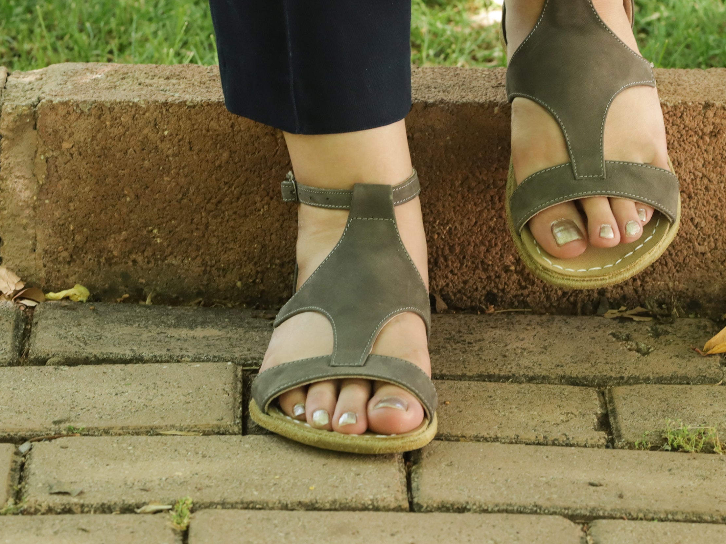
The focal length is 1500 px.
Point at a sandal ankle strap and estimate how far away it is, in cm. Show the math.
Pixel: (342, 193)
Edges: (281, 194), (420, 190)
Size in pixels = √((420 - 281)² + (194 - 190)²) = 139 px
Actual size ≈ 7.6 cm
Distance from the camera = focal length × actual size / size in pixels = 1500 × 7.6 / 139 = 82.0 cm
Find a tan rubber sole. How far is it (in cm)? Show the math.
Pixel: (343, 439)
Edges: (254, 422), (434, 437)
Size in pixels = √((434 - 254)² + (437 - 422)²) = 181 px
Actual size ≈ 9.1 cm
Distance from the camera = focal length × actual size / size in pixels = 1500 × 9.1 / 181 = 75.4 cm
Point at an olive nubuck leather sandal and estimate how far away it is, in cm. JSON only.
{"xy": [582, 109], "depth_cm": 83.0}
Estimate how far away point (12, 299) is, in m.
0.89
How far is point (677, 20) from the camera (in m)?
1.07
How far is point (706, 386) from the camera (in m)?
0.84
